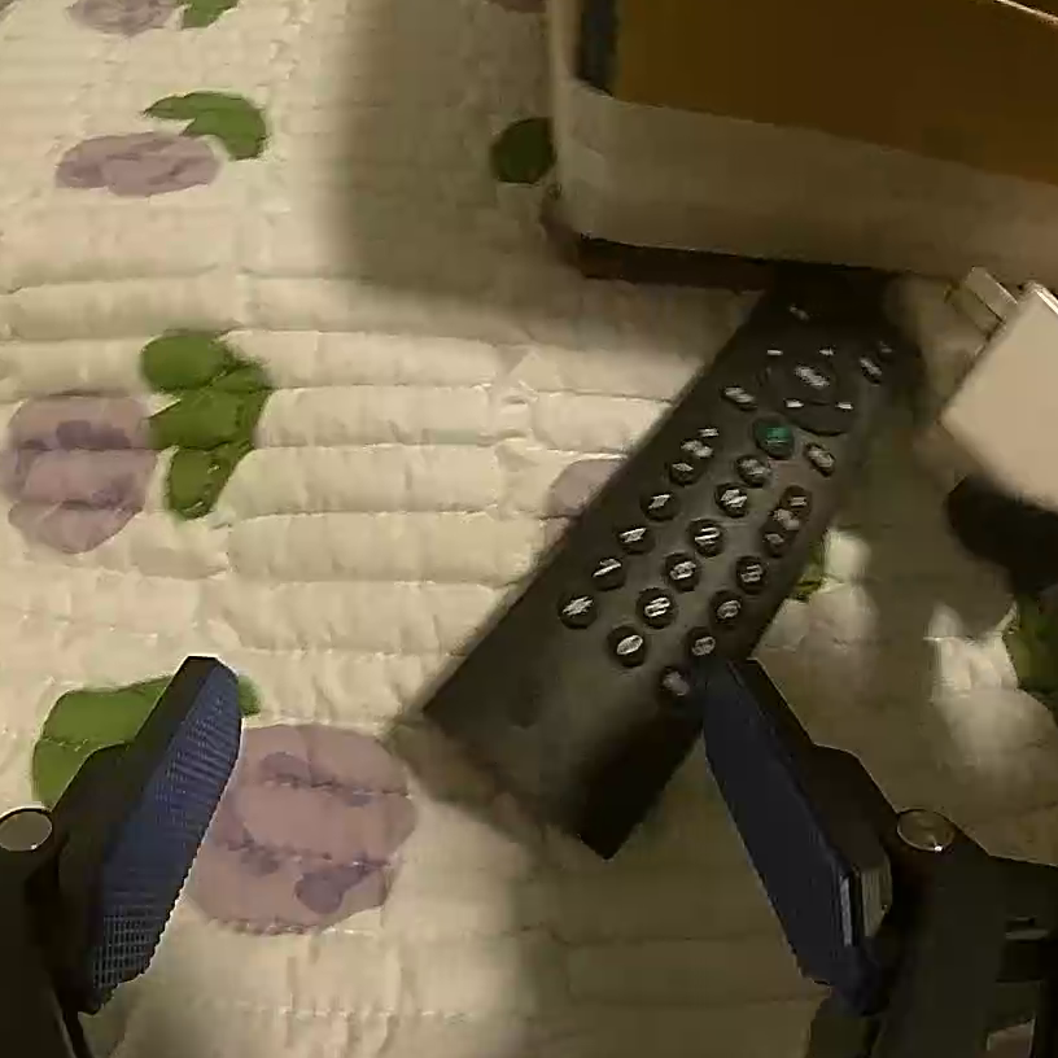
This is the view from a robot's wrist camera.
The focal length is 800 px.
The black remote control at column 665, row 562 is the destination. Which way should the cardboard box at column 887, row 7 be pushed: left or right?
Answer: left
Would the black remote control at column 665, row 562 be narrow enough to fit between fingers spread 30 millimeters apart?
Answer: no
Should the black remote control at column 665, row 562 go down or up in the frame in order to reach the cardboard box at column 887, row 7?
Answer: up
